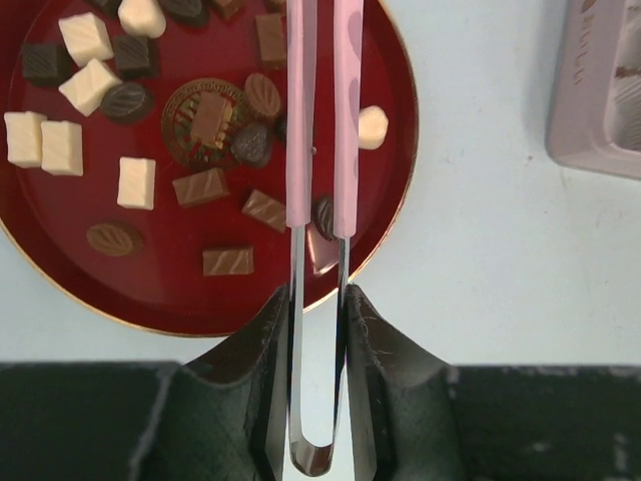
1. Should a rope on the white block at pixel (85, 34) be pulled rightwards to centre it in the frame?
Yes.
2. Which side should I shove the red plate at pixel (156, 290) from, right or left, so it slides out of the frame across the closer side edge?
Right.
